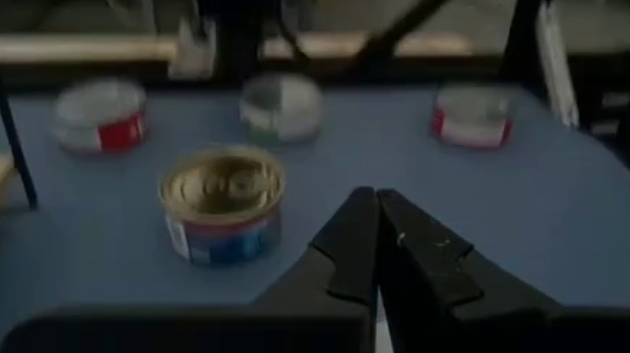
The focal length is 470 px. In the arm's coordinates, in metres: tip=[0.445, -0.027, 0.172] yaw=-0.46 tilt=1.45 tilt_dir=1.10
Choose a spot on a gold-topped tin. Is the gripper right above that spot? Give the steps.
Gold-topped tin: pixel (222, 207)
Going straight down, the gripper lands: below the picture
Error right in the picture ≈ -0.080 m
Error up in the picture ≈ 0.161 m
Picture right, in the arm's axes = (cos(yaw), sin(yaw)) = (cos(-0.46), sin(-0.46)) = (0.896, -0.444)
Picture up, in the arm's axes = (-sin(yaw), cos(yaw)) = (0.444, 0.896)
Move = error right × picture right + error up × picture up = -0.080 × (0.896, -0.444) + 0.161 × (0.444, 0.896) = (0.000, 0.180) m
Goal = tip + move = (0.445, -0.027) + (0.000, 0.180) = (0.445, 0.153) m
Distance to move = √(0.000² + 0.180²) = 0.180 m
Lined up (within 0.02 m)? 0.180 ≥ 0.02, so no
